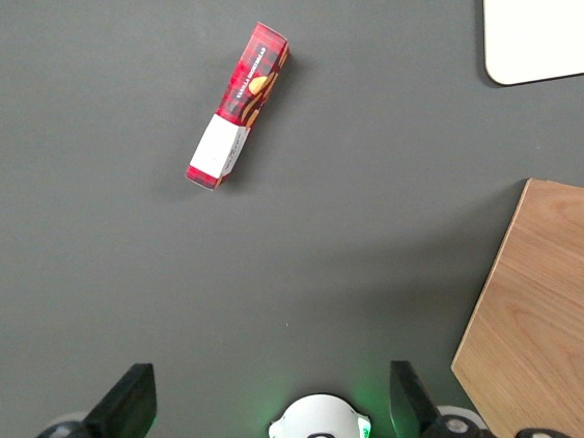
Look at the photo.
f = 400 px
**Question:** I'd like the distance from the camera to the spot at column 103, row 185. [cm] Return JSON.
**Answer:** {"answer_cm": 63.1}

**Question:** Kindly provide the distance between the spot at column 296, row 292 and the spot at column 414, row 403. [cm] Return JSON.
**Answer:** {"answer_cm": 56.0}

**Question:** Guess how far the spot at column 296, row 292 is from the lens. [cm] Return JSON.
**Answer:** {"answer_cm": 66.9}

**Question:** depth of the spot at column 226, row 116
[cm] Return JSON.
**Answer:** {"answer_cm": 51.0}

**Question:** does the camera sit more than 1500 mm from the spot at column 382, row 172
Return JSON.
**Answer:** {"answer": false}

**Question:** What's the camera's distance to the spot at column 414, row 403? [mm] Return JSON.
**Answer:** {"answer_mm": 113}

